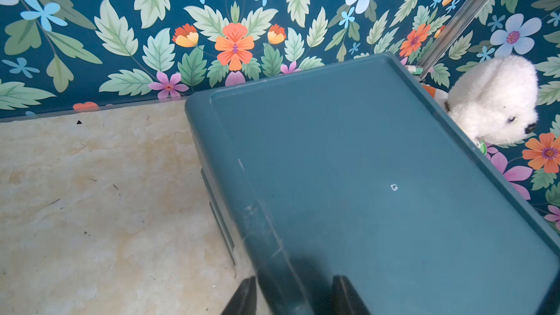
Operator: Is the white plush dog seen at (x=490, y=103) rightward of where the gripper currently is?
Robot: Yes
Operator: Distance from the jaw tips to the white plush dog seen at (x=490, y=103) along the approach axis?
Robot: Approx. 26.1 centimetres.
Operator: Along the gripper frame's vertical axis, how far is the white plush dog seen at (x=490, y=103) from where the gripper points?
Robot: 2.4 centimetres up.
